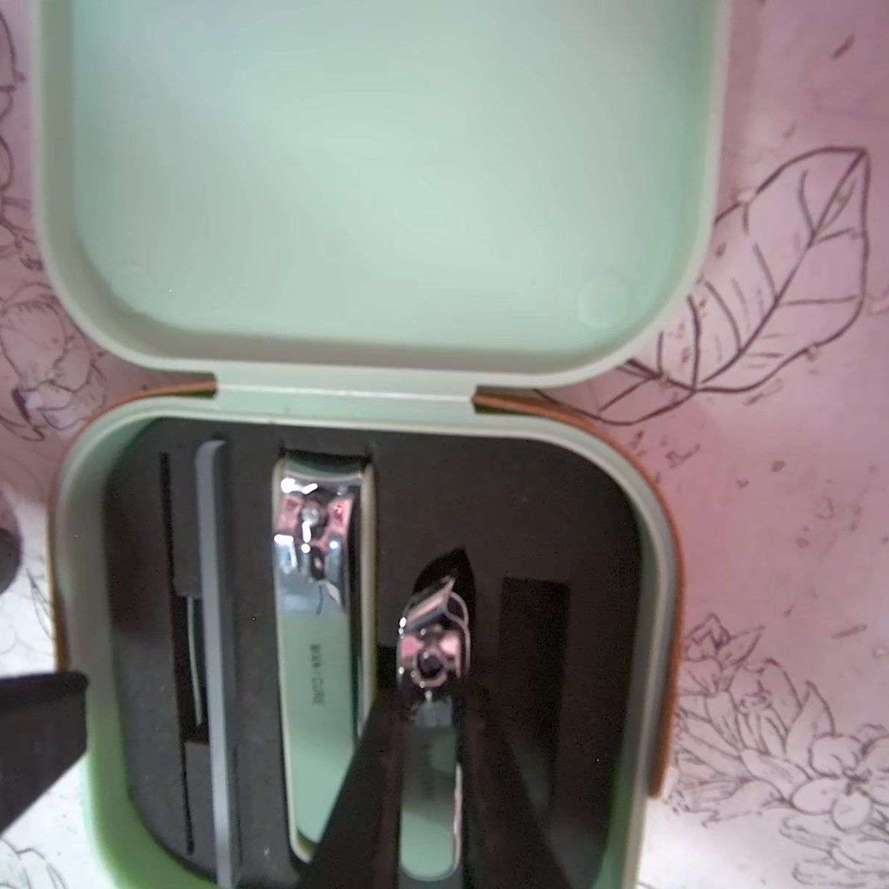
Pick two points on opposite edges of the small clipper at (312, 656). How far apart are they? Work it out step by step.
Actual span ~ 1.8 cm
Edge pixels: (279, 657), (374, 655)
Span in pixels = sqrt((374 - 279)**2 + (657 - 655)**2) = 95 px
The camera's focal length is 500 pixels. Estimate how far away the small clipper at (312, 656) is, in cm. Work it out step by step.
Distance = focal length * actual span / span in pixels = 500 * 1.8 / 95 = 9.5 cm
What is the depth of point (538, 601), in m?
0.089
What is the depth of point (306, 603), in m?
0.091
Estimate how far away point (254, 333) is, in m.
0.088
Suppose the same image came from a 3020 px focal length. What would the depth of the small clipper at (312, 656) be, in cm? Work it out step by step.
Distance = focal length * actual span / span in pixels = 3020 * 1.8 / 95 = 57.2 cm
